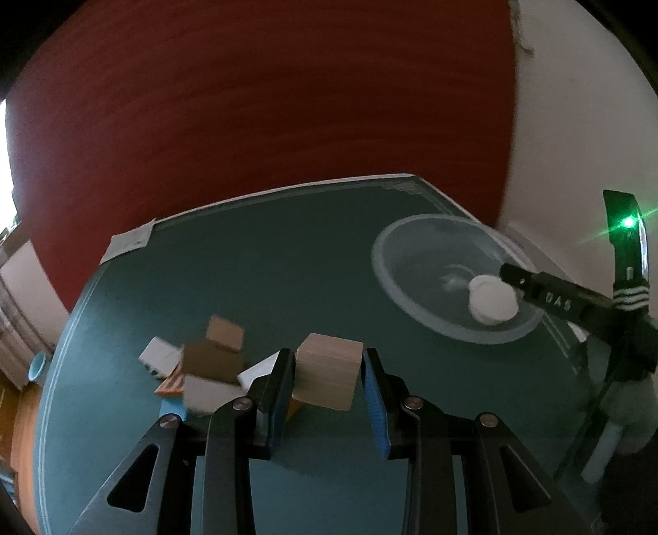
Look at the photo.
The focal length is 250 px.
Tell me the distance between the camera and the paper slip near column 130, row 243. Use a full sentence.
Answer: The paper slip near column 130, row 243 is at a depth of 40.8 cm.
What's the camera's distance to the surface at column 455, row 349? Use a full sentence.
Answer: The surface at column 455, row 349 has a depth from the camera of 21.6 cm.
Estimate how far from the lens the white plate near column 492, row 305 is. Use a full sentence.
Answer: From the lens, the white plate near column 492, row 305 is about 21.8 cm away.
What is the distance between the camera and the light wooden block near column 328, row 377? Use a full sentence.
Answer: In camera coordinates, the light wooden block near column 328, row 377 has a depth of 10.7 cm.
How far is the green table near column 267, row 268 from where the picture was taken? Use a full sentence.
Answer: Along the camera's viewing axis, the green table near column 267, row 268 is 32.4 cm out.
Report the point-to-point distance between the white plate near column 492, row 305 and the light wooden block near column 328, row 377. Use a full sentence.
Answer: The distance from the white plate near column 492, row 305 to the light wooden block near column 328, row 377 is 19.9 cm.
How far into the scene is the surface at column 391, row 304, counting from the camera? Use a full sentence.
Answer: The surface at column 391, row 304 lies at roughly 26.5 cm from the camera.
